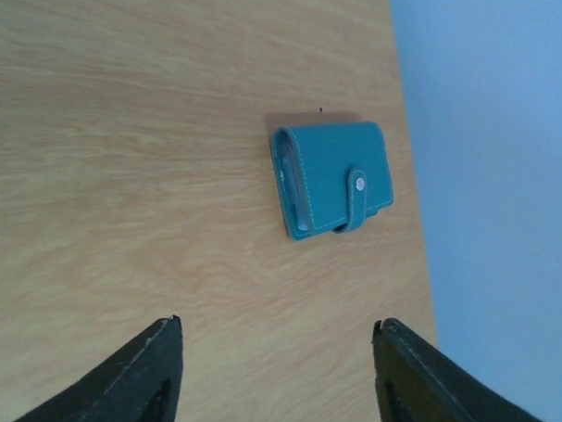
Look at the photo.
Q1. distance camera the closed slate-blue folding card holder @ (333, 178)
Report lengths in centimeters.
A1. 25.4 centimeters

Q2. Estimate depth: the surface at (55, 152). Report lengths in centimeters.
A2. 16.3 centimeters

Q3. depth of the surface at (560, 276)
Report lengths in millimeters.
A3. 325 millimeters

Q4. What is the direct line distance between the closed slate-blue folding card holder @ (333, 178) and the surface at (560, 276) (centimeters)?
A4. 23.9 centimeters

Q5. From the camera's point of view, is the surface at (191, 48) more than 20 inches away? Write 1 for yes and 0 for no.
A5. 0

